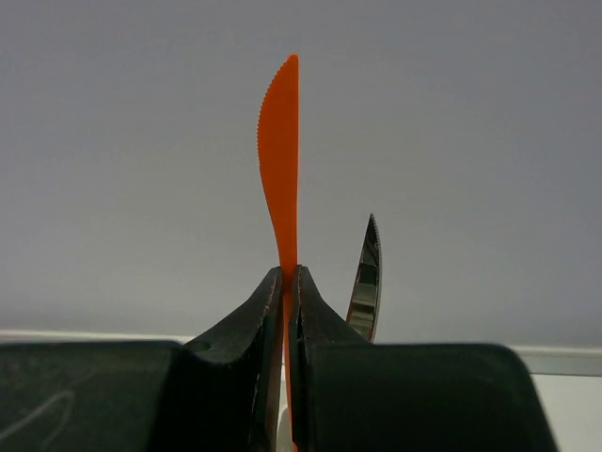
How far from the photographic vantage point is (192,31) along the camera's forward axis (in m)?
0.240

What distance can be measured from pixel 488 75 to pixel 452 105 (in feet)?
0.092

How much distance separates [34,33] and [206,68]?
0.116 m

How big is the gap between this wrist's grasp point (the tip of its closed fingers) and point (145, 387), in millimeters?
118

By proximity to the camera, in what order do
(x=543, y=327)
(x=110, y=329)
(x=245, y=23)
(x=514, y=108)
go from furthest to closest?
(x=110, y=329) → (x=543, y=327) → (x=514, y=108) → (x=245, y=23)

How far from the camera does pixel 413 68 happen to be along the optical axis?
24.6 centimetres

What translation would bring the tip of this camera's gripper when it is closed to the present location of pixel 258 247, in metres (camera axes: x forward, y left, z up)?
(0.210, 0.038, 0.001)

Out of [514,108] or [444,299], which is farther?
[444,299]

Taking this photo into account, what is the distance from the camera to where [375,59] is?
0.244 m

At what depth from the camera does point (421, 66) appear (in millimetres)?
244

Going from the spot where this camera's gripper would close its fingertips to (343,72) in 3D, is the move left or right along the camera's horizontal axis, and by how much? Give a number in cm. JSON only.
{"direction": "right", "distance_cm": 3.3}

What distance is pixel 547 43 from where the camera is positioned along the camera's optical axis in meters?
0.230

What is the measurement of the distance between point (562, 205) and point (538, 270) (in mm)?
74

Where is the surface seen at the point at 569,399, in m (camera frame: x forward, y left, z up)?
(0.356, -0.258, -0.165)

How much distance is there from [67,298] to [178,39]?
0.340 meters

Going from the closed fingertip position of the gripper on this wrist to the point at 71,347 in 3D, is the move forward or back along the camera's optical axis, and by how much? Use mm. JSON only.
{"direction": "back", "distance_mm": 115}

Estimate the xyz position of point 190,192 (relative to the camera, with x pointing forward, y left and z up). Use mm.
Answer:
(324, 98, 32)

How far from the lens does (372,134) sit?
27.8 centimetres

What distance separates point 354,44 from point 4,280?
0.449m

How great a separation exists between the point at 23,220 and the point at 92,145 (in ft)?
0.431

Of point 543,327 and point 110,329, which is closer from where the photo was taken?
point 543,327

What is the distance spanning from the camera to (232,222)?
1.123 feet

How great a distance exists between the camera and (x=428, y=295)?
383 mm

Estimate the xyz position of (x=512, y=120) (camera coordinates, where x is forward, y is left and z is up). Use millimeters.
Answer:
(262, -149, 77)

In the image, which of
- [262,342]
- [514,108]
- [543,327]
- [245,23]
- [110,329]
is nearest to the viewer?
[262,342]

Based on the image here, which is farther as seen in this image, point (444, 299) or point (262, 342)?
point (444, 299)

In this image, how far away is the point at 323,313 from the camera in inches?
3.80
